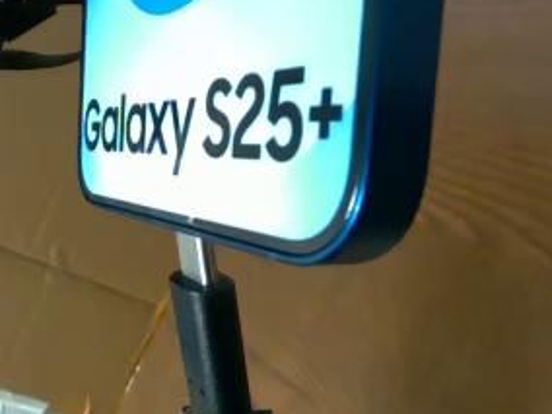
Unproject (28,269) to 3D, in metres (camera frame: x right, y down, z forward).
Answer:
(-0.347, 0.087, 0.849)

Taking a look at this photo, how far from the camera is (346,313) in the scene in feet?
1.894

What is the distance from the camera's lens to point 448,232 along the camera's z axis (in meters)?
0.516

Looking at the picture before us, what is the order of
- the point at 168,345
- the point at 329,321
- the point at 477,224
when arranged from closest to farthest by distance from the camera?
the point at 477,224, the point at 329,321, the point at 168,345

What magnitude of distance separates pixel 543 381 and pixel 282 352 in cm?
29.0

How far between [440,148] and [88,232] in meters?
0.513

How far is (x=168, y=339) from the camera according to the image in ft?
2.893

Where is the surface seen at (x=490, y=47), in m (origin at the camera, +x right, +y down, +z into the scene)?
(0.183, -0.136, 0.571)

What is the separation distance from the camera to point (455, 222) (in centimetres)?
51.2

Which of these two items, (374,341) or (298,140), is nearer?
(298,140)

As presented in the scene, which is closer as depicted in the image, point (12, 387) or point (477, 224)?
point (477, 224)

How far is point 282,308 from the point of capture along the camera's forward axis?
2.192 ft

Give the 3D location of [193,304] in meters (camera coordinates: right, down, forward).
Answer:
(-0.012, 0.014, 0.090)

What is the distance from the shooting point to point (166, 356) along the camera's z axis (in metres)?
0.864

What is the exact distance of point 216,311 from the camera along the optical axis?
90 mm

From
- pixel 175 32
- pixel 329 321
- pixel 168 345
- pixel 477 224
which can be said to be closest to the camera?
pixel 175 32

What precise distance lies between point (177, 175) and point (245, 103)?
0.016m

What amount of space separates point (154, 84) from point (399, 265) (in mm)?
480

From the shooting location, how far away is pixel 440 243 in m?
0.517

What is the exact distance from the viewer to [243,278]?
0.767m

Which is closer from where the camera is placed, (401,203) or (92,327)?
(401,203)

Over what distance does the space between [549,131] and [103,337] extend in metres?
0.671

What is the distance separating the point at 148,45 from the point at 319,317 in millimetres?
541
